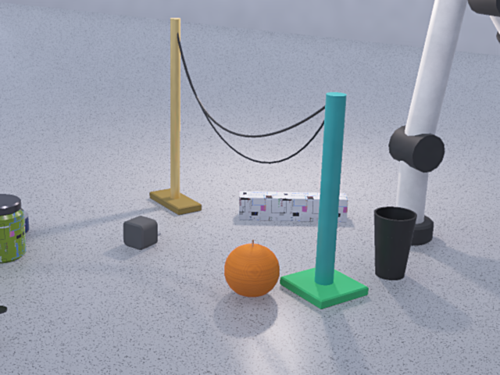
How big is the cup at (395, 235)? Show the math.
Real size ≈ 11.6 cm
Edges: (395, 206), (395, 280)
Size in the image = 280 - 206 = 74 px
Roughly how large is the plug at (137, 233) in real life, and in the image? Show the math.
Real size ≈ 6.2 cm
Edges: (123, 239), (157, 226)
Size in the image = sqrt((157 - 123)^2 + (239 - 226)^2) = 36 px
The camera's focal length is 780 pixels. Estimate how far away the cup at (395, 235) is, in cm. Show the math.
Depth = focal length * real size / size in the image = 780 * 11.6 / 74 = 122.3 cm
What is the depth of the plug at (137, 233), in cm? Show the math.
Depth = focal length * real size / size in the image = 780 * 6.2 / 36 = 134.3 cm
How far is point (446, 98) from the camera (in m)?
2.636
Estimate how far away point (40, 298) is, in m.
1.112
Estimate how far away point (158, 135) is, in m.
2.026
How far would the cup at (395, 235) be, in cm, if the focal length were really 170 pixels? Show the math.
Depth = focal length * real size / size in the image = 170 * 11.6 / 74 = 26.6 cm
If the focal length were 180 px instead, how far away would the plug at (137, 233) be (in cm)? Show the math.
Depth = focal length * real size / size in the image = 180 * 6.2 / 36 = 31.0 cm
